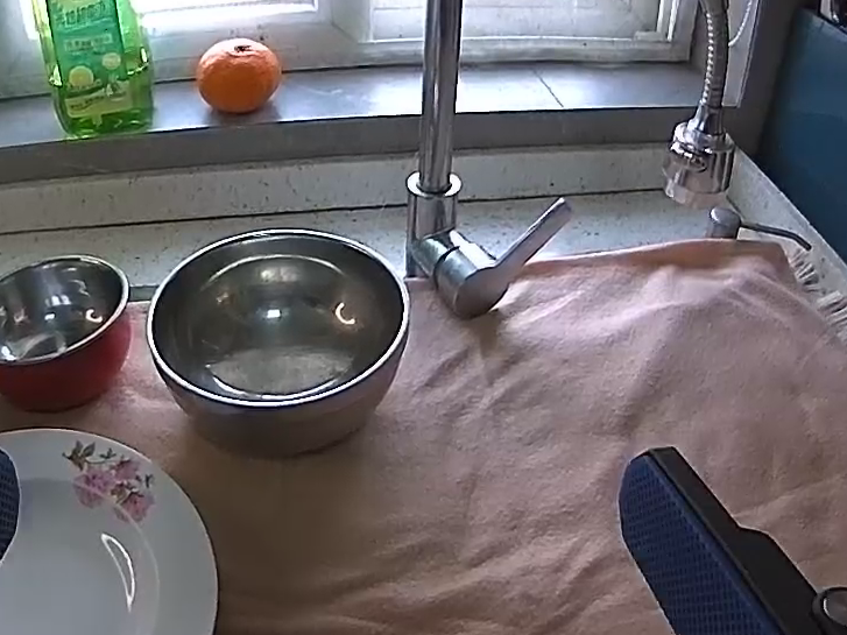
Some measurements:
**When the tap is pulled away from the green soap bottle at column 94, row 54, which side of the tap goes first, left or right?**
right

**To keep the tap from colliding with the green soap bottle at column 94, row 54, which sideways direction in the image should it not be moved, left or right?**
left

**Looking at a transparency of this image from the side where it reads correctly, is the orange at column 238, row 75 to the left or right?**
left

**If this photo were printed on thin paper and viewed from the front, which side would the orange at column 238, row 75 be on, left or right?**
left

